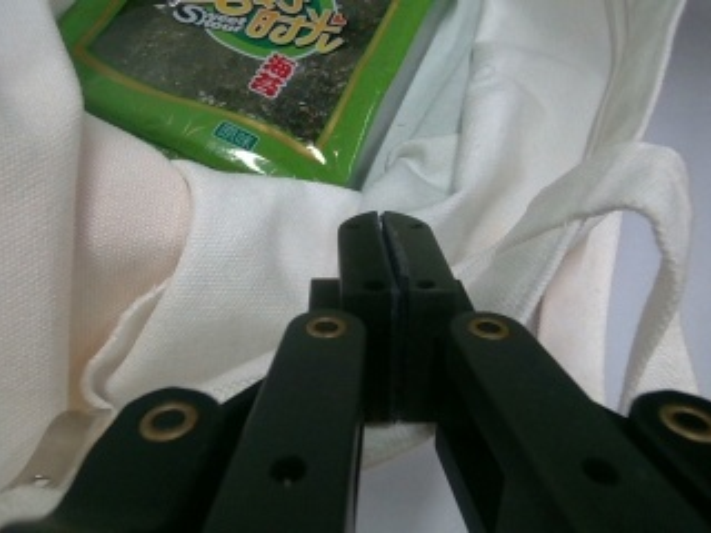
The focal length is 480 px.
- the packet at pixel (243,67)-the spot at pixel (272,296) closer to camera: The spot at pixel (272,296)
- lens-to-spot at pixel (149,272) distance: 11.0cm
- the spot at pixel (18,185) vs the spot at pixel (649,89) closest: The spot at pixel (18,185)
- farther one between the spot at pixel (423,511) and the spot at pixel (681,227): The spot at pixel (423,511)
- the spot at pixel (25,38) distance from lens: 9.2cm
